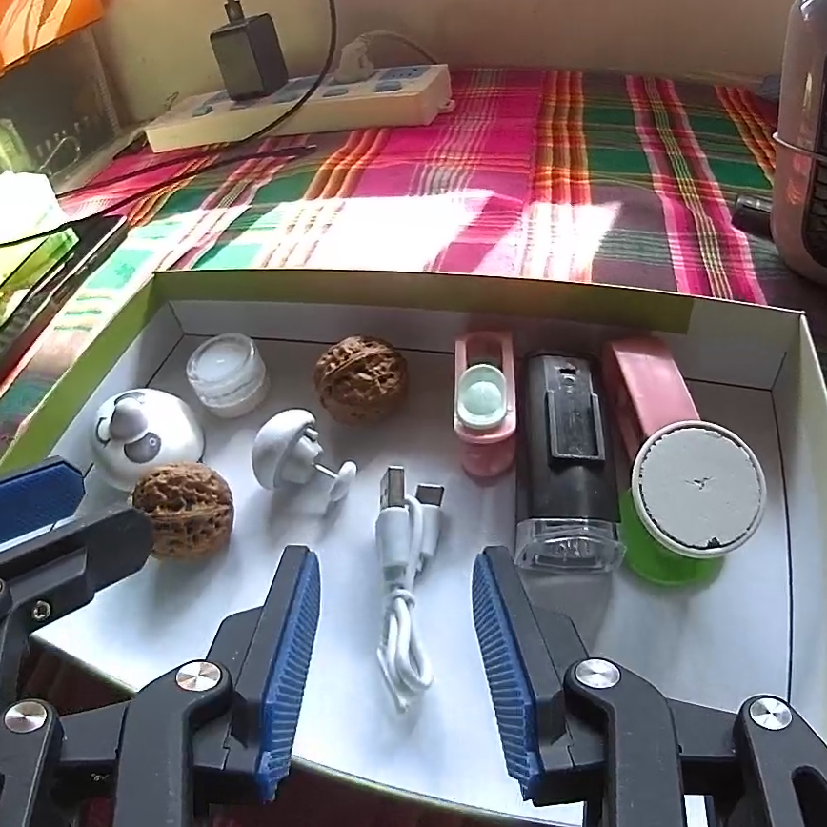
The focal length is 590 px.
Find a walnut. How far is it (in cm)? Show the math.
Location: (191, 506)
Endpoints: (167, 465), (207, 555)
Span in the image = sqrt((207 - 167)^2 + (555 - 465)^2) = 98 px
True span ≈ 2.8 cm
Depth = focal length * true span / span in the image = 590 * 2.8 / 98 = 16.9 cm
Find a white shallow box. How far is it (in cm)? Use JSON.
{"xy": [777, 621], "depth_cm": 12.2}
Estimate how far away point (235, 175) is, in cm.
36.3
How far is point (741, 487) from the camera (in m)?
0.12
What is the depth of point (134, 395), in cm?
18.6
